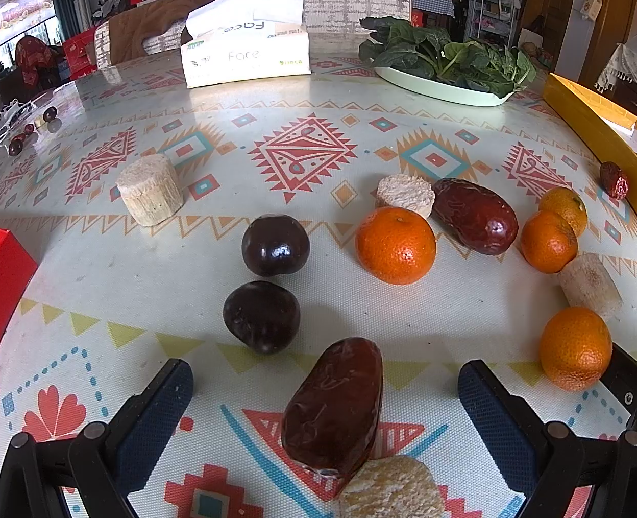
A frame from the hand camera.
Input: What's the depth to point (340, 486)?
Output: approx. 86 mm
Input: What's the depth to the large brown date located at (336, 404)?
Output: approx. 81 mm
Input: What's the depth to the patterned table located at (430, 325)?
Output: approx. 125 mm
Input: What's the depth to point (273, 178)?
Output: approx. 186 mm
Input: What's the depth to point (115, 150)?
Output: approx. 228 mm
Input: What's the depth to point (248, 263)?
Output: approx. 128 mm
